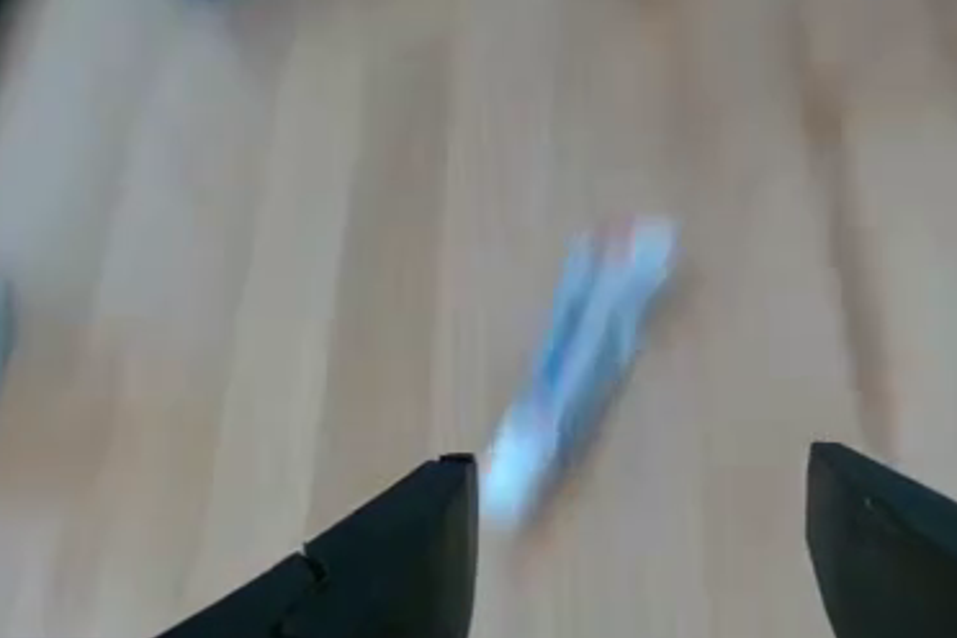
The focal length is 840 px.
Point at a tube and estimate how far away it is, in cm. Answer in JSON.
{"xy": [580, 361], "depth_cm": 27.0}
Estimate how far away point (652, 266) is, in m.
0.277
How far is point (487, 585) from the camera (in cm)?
25.5
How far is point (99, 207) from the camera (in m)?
0.427
